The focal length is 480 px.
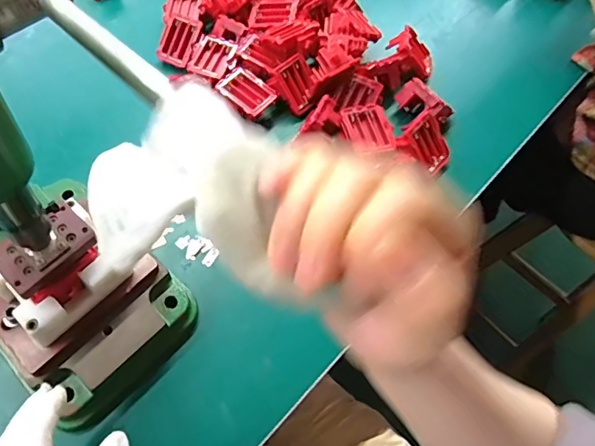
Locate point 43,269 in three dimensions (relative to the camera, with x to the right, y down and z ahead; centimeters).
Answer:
(-19.7, 3.6, 34.3)

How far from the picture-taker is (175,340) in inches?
17.08

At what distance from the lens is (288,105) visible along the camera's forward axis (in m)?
0.594

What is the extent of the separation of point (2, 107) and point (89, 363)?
0.240 m

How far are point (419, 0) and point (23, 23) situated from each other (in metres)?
0.669

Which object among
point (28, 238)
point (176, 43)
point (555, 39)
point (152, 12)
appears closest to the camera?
point (28, 238)

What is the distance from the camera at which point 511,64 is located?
2.519ft

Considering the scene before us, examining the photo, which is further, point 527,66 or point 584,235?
point 584,235

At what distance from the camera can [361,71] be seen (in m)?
0.597

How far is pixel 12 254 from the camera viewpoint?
34.3cm

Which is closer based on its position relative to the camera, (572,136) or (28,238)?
(28,238)

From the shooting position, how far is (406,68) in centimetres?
64.3

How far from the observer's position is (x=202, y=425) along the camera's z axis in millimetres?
419

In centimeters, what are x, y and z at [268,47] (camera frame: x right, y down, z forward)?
(-4.2, -23.0, 61.5)

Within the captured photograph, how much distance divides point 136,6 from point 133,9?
12mm

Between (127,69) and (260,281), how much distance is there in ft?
0.435

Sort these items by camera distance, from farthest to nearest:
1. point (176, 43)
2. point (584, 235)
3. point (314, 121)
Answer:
point (584, 235)
point (176, 43)
point (314, 121)

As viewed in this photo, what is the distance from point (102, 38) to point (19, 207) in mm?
129

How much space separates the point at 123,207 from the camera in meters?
0.233

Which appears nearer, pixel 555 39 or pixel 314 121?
pixel 314 121

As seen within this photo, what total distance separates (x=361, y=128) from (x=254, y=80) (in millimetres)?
145

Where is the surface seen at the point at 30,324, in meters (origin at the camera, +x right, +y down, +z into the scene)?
(-0.212, 0.080, 0.350)

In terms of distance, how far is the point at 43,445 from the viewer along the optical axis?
289 mm
